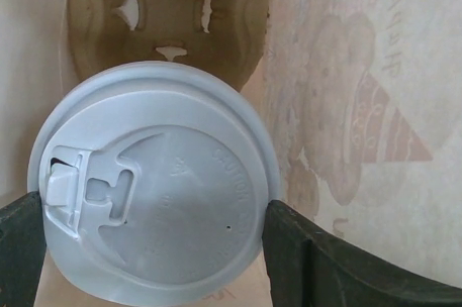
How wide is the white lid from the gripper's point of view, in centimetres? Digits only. 7.7
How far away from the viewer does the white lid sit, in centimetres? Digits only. 13.8
